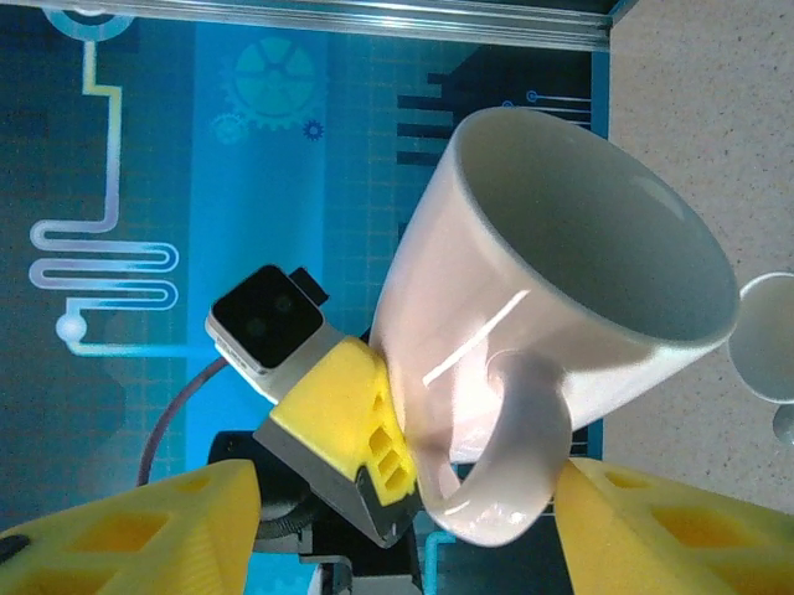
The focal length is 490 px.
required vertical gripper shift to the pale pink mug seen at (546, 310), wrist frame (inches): up 1.3
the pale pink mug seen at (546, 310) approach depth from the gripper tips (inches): 0.3
